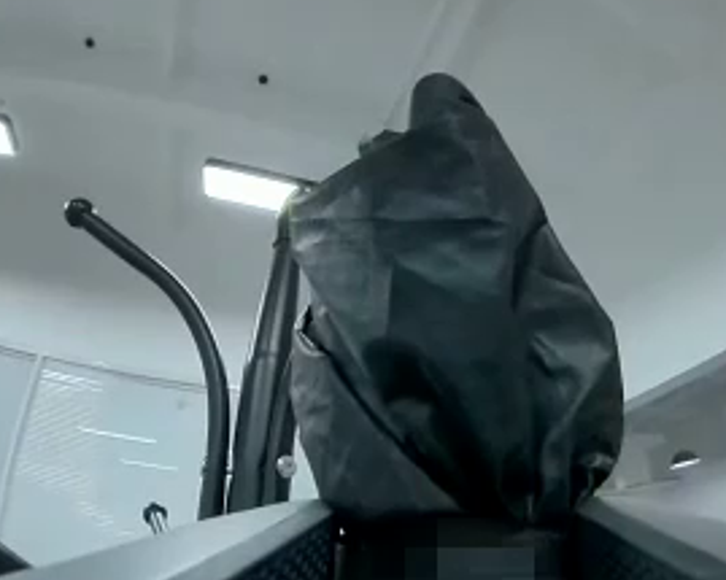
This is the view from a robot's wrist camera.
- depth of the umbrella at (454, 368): 0.09 metres.
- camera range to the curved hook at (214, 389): 0.25 metres.
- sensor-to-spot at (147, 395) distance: 2.50 metres.
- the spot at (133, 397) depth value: 2.46 metres.
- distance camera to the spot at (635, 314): 2.29 metres.
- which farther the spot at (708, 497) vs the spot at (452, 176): The spot at (708, 497).
